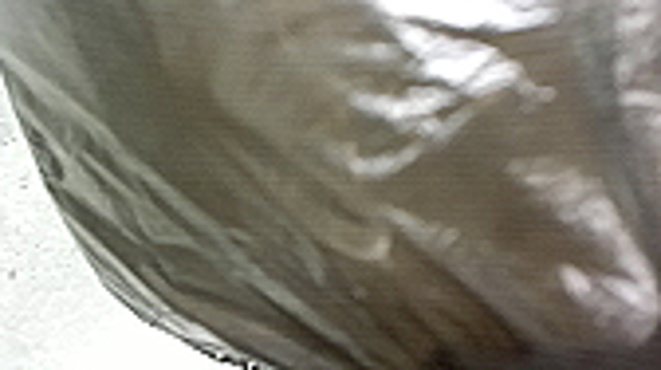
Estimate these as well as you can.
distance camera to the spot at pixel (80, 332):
64.1 centimeters.
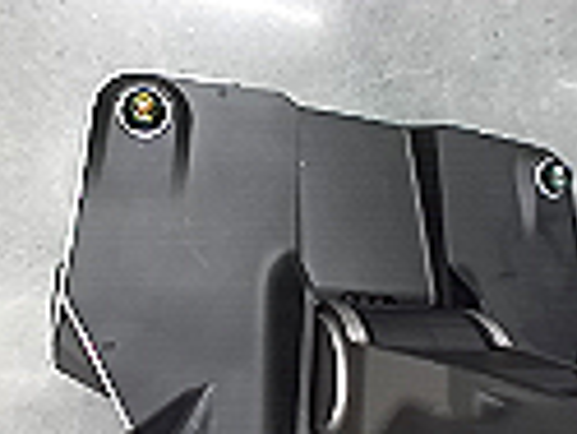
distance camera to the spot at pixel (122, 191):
40.9 centimeters.
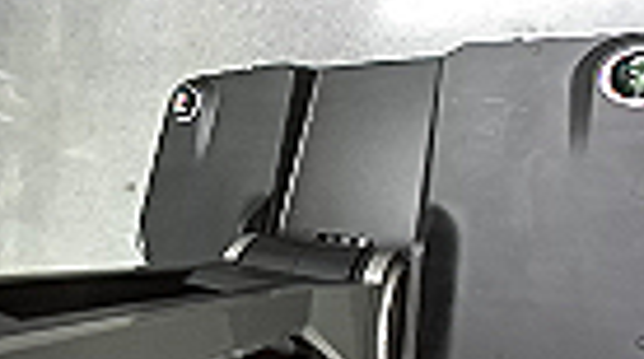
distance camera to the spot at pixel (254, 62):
93.4 centimeters.
